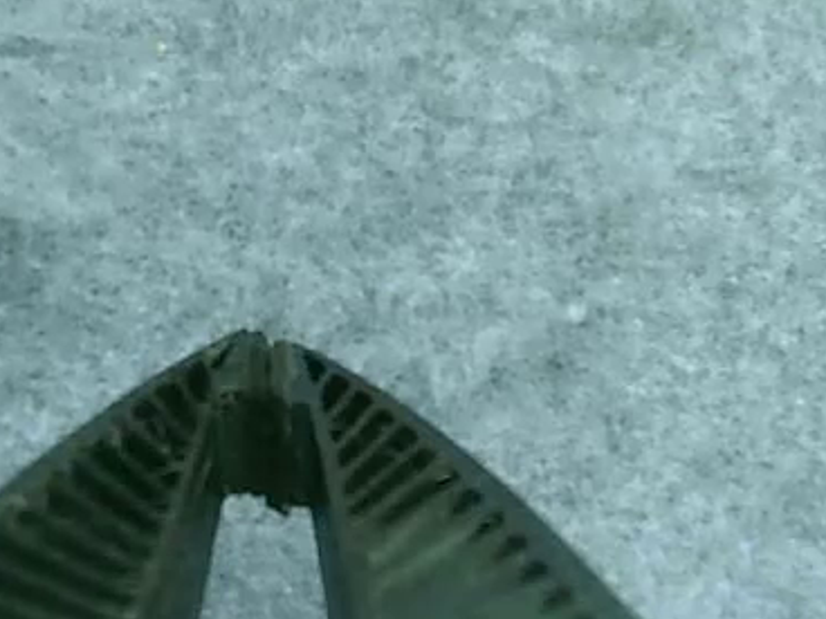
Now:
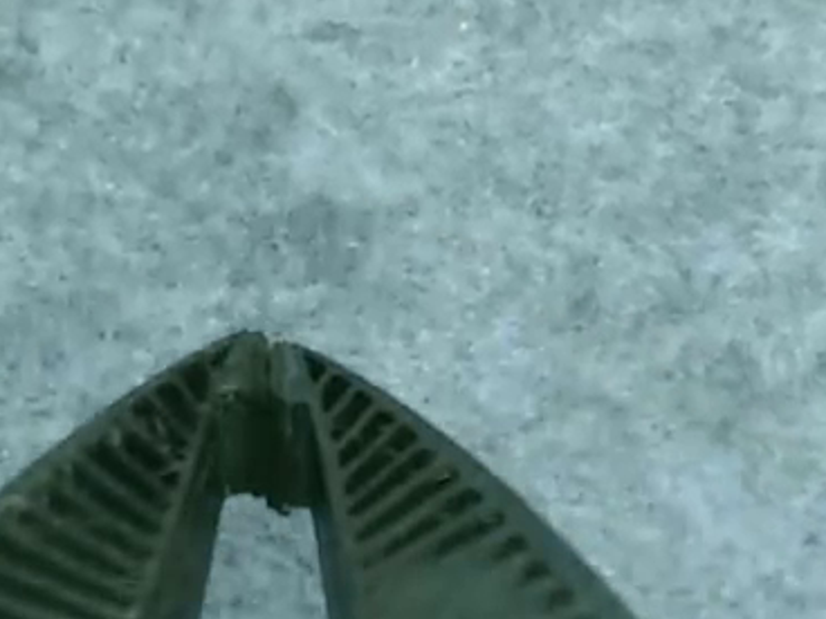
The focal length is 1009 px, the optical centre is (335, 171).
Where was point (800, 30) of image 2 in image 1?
[483, 63]
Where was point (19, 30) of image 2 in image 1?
out of view
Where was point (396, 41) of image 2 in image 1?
[91, 59]
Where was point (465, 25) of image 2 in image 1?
[164, 46]
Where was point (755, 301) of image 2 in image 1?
[434, 320]
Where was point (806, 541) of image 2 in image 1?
hidden
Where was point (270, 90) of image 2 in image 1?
out of view
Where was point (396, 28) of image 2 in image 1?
[92, 45]
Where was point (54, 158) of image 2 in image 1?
out of view
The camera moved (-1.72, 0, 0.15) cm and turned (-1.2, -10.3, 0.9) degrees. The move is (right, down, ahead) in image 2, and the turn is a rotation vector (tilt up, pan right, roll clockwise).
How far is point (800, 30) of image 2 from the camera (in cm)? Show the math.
Match in image 1: (483, 63)
Lens distortion: small
Without the rotation = (483, 63) rotated by (1.2, 10.3, -0.9) degrees = (674, 32)
Parallax in x = 674 - 800 = -126 px
Pixels from centre = 674 - 335 = 339 px
Depth = (focal length × move right - pixels from centre × move ahead) / parallax = (1009 × (-1.72) - 339 × 0.15) / (-126) = (-1735.48 - 50.85) / (-126) = -1786.33 / (-126) = 14.2 cm
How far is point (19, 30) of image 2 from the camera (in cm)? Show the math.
Match in image 1: out of view, so can't triangulate
Depth by eye ≈ 14.3 cm
